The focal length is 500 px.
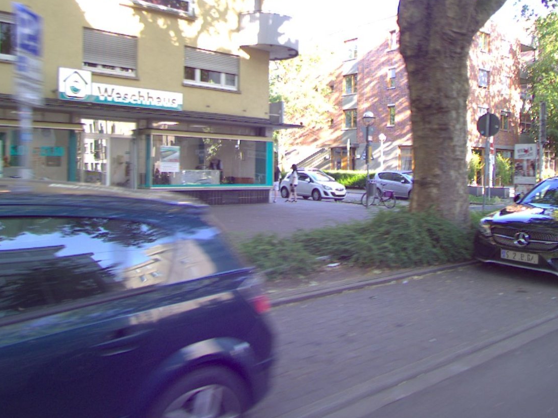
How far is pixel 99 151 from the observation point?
63.0ft

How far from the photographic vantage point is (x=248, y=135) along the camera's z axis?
18789mm

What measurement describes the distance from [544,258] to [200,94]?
1327 cm

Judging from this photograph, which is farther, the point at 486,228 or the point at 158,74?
the point at 158,74

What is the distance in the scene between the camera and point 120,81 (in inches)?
621

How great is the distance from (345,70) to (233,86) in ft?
91.4

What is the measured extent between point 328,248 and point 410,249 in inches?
47.4

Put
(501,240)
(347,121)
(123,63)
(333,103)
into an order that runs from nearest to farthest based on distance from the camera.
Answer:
(501,240), (123,63), (333,103), (347,121)

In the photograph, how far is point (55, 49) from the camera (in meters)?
14.5

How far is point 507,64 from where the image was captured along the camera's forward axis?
42.6 meters

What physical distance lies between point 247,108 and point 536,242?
13.6 metres

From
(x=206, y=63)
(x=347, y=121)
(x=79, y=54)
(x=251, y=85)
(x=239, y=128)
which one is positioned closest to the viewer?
(x=79, y=54)

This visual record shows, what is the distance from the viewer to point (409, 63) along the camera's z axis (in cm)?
825

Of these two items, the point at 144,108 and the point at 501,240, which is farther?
the point at 144,108

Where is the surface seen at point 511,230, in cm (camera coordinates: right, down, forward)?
(330, 28, 724)

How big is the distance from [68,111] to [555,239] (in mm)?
13372

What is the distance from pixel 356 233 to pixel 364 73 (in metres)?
36.8

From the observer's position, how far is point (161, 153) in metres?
16.6

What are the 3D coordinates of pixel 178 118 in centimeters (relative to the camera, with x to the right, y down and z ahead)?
(-354, -306, 1754)

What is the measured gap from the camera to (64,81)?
13.8 m

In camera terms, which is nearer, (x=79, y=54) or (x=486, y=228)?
(x=486, y=228)

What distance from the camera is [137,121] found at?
19.2 meters

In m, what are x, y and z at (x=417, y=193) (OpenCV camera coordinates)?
(2.32, -0.26, 8.49)
